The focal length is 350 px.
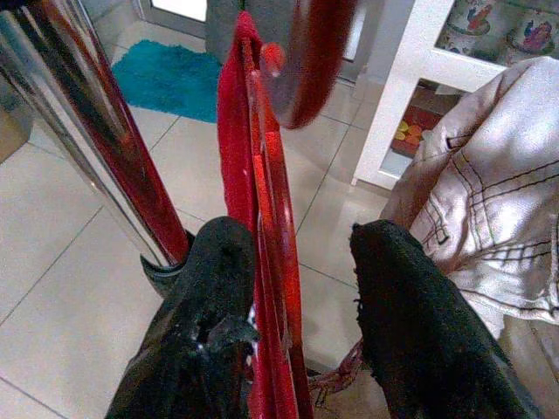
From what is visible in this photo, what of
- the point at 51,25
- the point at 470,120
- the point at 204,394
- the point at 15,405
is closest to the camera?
the point at 204,394

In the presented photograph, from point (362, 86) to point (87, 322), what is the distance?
1054mm

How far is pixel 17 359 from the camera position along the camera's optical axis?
2.546ft

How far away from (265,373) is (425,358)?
70 millimetres

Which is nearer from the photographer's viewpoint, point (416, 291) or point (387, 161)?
point (416, 291)

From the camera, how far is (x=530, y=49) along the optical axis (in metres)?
0.672

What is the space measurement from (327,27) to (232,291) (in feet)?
0.176

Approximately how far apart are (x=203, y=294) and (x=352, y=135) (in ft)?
3.650

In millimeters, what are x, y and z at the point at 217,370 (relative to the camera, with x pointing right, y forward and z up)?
(-11, 61, -29)

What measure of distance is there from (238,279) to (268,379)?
0.061 m

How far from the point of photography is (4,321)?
814mm

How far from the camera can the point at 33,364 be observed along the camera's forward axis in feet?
2.535

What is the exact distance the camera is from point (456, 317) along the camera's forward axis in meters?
0.062

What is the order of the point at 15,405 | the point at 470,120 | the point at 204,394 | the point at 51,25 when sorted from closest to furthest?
the point at 204,394 → the point at 51,25 → the point at 470,120 → the point at 15,405

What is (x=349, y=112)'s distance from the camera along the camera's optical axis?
3.851 ft

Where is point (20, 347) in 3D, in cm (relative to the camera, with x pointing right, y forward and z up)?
(-58.4, 78.8, -33.0)

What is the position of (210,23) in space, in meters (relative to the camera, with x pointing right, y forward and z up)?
(-0.197, 1.002, 0.514)

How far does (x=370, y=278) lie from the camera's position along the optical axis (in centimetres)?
8.5

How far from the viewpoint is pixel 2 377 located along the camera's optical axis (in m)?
0.757

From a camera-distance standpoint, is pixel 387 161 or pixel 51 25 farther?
pixel 387 161

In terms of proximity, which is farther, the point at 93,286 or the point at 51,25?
the point at 93,286

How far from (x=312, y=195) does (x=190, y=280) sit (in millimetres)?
963

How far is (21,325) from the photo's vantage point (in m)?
0.813
